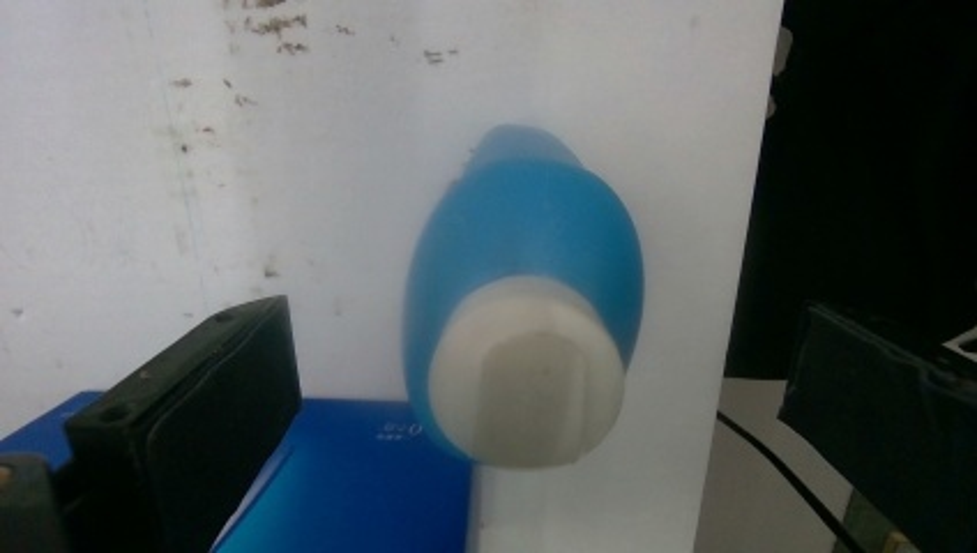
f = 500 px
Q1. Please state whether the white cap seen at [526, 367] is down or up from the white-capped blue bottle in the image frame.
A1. Down.

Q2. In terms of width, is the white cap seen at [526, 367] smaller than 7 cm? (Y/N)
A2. Y.

